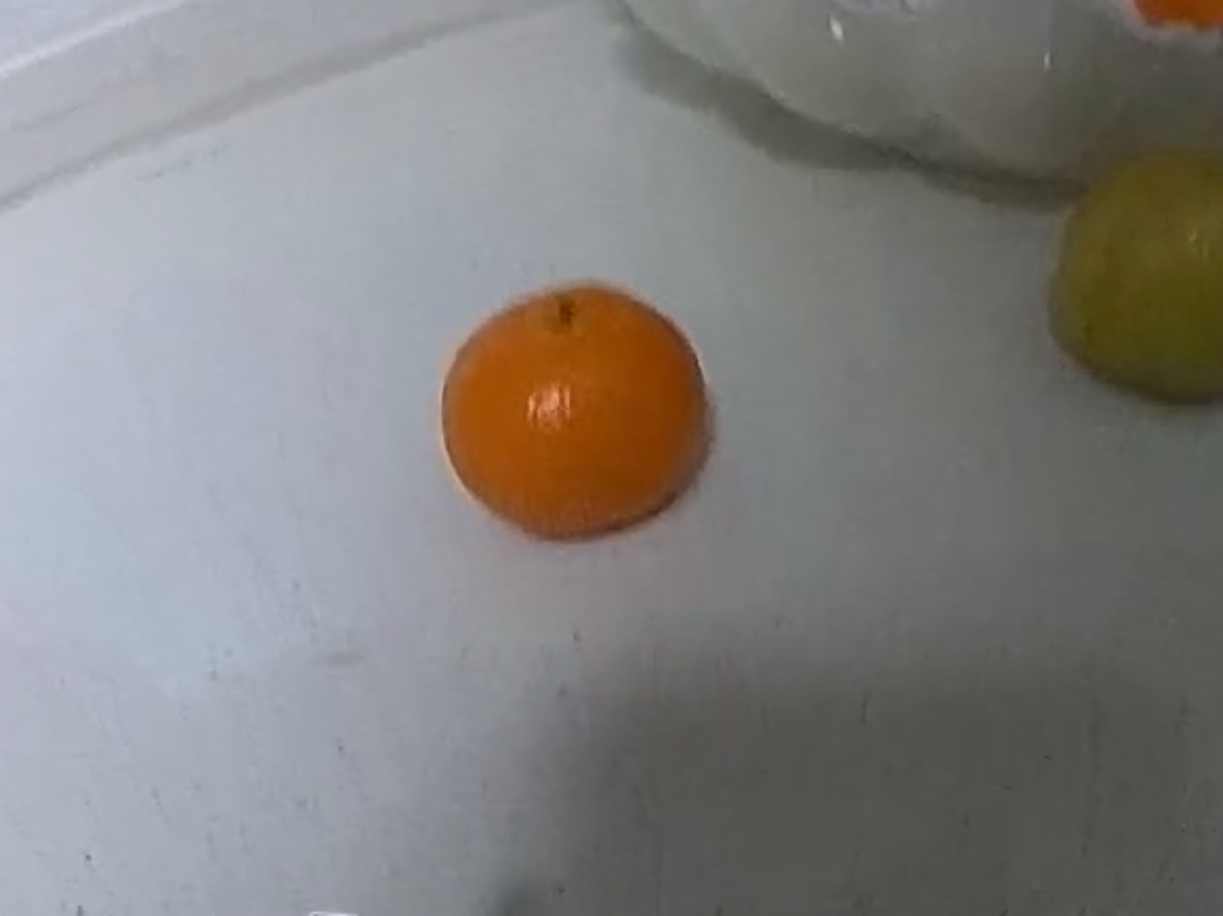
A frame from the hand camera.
### Which would a vertical shutter slit moving right-to-left across the frame expose last, the yellow-green fruit @ column 1177, row 269 or the orange @ column 581, row 385?
the orange

### To push the yellow-green fruit @ column 1177, row 269 away from the orange @ column 581, row 385, should I put my hand on the right or left side of the yellow-green fruit @ column 1177, row 269, as seen from the camera?
left

